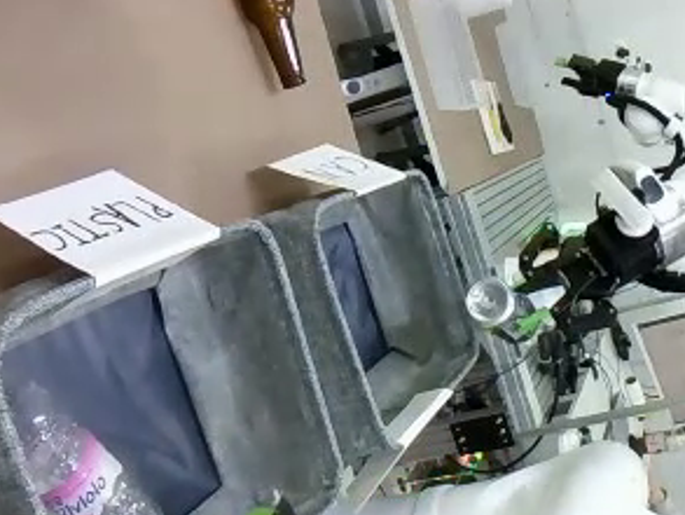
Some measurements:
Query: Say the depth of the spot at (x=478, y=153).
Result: 2135 millimetres
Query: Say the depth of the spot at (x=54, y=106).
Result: 590 millimetres
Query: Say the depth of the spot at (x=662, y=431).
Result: 2798 millimetres
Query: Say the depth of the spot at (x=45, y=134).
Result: 575 millimetres
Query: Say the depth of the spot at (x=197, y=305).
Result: 644 millimetres
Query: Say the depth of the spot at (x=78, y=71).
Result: 619 millimetres
